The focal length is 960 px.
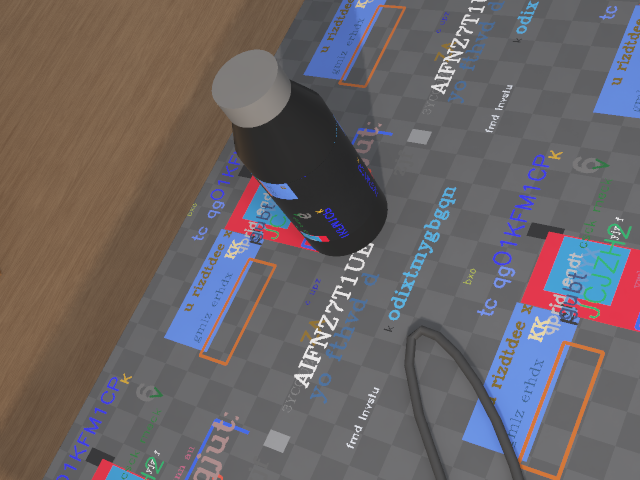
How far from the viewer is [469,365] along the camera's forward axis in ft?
1.330

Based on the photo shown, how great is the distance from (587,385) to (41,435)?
4.288ft

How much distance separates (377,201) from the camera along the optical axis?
455 millimetres

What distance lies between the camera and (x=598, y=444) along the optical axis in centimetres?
37.1

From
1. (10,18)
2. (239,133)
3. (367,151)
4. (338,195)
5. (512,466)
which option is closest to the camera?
(512,466)

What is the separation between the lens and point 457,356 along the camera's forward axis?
40.8 centimetres

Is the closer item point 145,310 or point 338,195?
point 338,195

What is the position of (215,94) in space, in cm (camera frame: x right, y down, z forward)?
(-4.3, -5.9, 39.1)

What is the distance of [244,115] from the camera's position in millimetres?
386

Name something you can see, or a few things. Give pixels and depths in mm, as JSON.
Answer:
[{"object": "bottle", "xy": [300, 154], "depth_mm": 401}]

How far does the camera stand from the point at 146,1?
2.008 meters

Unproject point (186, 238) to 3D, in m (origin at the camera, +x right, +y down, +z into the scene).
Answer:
(-0.071, -0.001, 0.511)

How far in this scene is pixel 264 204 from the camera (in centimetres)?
50.1

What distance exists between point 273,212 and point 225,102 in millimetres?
117

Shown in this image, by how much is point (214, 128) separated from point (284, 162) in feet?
4.445

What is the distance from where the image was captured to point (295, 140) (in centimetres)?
39.8

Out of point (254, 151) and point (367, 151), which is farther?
point (367, 151)

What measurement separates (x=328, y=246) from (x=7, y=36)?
1.890 m
